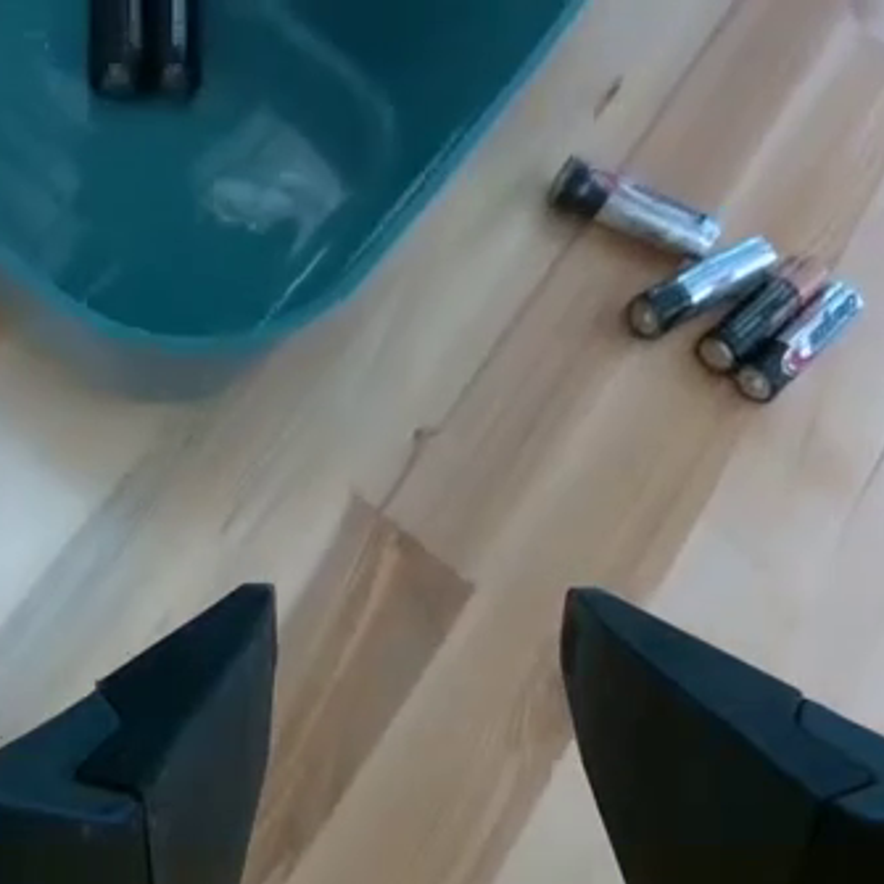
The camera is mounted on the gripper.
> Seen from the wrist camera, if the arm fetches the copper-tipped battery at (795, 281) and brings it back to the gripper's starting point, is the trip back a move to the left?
Yes
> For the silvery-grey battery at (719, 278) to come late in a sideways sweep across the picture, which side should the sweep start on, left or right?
Left
